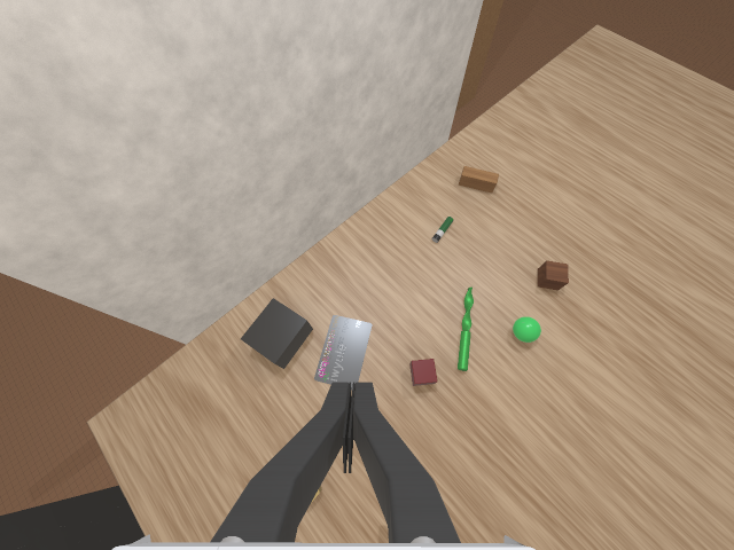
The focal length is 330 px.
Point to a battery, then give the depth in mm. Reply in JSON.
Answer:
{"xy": [443, 229], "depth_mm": 475}

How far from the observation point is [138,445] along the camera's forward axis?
1.264 feet

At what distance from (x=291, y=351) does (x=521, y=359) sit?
283 millimetres

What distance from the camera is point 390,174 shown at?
43.06 inches

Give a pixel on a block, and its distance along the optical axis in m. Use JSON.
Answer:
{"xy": [423, 371], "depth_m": 0.383}

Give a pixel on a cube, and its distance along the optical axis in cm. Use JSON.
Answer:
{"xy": [553, 275], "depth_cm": 42.4}

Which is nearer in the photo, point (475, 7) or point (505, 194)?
point (505, 194)

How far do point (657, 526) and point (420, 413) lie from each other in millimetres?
259

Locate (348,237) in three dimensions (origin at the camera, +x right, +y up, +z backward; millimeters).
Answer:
(-28, 55, -487)

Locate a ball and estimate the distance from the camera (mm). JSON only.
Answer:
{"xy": [526, 329], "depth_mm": 395}

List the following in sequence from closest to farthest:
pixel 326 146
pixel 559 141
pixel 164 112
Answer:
pixel 164 112 → pixel 559 141 → pixel 326 146

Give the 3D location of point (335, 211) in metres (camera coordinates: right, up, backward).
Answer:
(-0.096, 0.194, -1.012)

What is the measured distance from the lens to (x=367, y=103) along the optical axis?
77.7 centimetres

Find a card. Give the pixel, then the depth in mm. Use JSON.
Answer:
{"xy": [343, 351], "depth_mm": 420}

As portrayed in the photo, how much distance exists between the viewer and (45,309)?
139.2 centimetres

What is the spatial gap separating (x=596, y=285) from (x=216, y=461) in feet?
1.716

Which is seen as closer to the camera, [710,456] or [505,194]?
[710,456]

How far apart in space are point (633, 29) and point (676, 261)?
2.434 m

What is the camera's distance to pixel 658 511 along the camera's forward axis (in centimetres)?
34.5

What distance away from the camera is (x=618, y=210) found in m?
0.491

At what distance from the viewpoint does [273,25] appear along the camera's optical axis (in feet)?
1.667

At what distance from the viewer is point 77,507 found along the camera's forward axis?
1.712 ft
